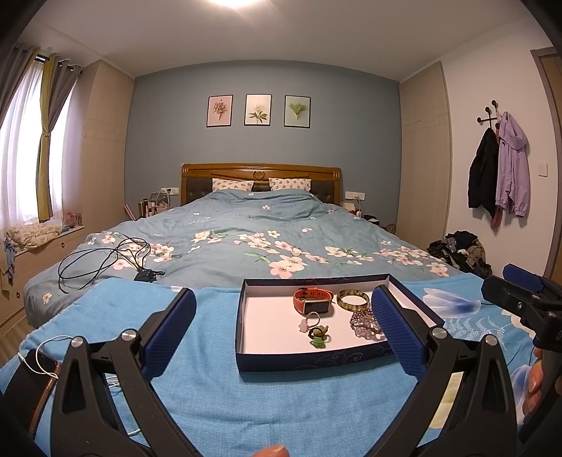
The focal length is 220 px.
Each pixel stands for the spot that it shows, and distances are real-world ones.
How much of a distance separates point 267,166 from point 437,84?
7.134ft

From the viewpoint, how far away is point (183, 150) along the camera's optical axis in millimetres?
2260

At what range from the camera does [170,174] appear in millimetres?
2309

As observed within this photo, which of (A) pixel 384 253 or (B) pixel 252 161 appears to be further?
(B) pixel 252 161

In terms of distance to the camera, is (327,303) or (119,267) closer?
(327,303)

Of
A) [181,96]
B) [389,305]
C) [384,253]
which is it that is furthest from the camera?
[181,96]

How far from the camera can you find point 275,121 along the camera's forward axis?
225.3cm

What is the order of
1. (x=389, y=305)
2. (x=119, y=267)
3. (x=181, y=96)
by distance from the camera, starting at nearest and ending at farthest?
(x=389, y=305), (x=119, y=267), (x=181, y=96)

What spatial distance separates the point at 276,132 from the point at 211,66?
4.108ft

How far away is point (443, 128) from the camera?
61.60 inches

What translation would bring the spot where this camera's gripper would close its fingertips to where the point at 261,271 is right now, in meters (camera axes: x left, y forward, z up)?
(0.059, 0.466, -0.090)

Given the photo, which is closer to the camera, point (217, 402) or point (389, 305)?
point (389, 305)

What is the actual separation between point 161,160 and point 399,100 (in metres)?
3.18

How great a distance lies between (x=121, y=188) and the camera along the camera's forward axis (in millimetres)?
2231

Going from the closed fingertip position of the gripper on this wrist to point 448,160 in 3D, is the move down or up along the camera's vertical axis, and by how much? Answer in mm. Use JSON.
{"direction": "up", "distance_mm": 676}

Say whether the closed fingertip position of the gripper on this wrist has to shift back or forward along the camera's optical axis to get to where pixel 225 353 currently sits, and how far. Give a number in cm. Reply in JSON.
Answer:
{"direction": "forward", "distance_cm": 10.3}

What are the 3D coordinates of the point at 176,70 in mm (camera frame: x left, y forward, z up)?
(1381, 2004, 2037)

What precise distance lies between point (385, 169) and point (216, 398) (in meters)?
2.79

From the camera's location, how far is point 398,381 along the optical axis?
179 millimetres

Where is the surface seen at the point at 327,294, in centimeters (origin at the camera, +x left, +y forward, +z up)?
(-7.8, 36.4, -11.8)

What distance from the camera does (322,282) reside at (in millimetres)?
396

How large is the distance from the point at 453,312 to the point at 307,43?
2.53 metres

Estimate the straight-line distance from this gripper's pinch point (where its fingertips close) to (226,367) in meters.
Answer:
0.17

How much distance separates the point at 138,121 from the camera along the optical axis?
2.12m

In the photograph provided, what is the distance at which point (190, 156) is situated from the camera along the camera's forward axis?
228.1 cm

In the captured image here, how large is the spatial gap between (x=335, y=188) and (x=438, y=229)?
4.039 ft

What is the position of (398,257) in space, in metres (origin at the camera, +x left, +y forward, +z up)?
(-0.508, 0.851, -0.134)
